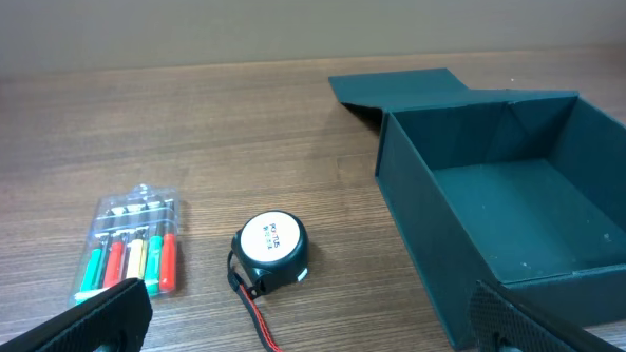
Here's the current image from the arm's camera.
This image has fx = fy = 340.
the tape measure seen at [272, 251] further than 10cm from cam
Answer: yes
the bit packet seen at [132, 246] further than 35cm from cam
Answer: no
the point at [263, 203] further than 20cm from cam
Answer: yes
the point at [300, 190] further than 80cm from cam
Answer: no
